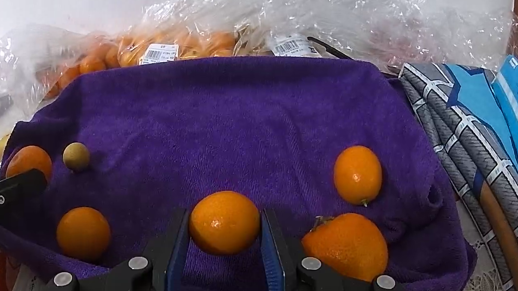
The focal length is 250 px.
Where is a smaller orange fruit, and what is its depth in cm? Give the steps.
Position in the image: (223, 223)
Opposite edges: (189, 223), (260, 223)
Size in pixels = 260 − 189 = 71 px
True size ≈ 3.1 cm
Depth = focal length × true size / size in pixels = 250 × 3.1 / 71 = 10.9 cm
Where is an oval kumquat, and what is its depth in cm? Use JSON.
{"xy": [358, 174], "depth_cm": 12.9}
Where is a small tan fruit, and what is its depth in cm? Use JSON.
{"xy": [76, 155], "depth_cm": 18.2}
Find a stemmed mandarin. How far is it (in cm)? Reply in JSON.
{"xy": [347, 248], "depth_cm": 8.9}
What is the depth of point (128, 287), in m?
0.063
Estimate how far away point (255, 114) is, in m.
0.215
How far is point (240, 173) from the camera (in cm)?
17.3
